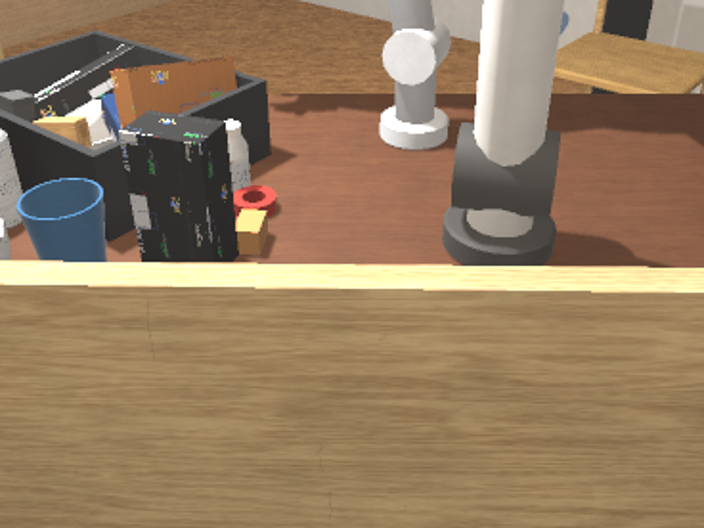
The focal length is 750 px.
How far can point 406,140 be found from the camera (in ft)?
3.68

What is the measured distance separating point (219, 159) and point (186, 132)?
0.05 metres

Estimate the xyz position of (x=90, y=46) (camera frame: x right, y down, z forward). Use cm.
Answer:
(-44.7, -37.2, 124.1)

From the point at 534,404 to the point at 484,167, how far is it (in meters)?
0.45

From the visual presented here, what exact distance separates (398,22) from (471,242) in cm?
37.5

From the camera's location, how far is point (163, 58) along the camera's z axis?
1.15 meters

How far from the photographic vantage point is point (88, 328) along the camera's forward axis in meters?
0.38

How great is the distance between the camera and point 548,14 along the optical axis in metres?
0.70

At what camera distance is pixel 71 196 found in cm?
84.3

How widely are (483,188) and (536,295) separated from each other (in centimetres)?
47.8

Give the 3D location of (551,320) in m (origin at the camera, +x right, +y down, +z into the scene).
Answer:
(0.097, 0.027, 0.372)

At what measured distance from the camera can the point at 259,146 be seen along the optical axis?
109.3cm

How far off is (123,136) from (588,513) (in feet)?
1.90

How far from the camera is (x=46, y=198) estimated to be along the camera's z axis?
83.2cm

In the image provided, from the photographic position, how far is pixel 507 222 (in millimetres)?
860

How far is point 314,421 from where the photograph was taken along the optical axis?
1.364 ft

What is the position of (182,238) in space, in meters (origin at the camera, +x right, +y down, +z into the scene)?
(-0.191, -0.030, 0.837)
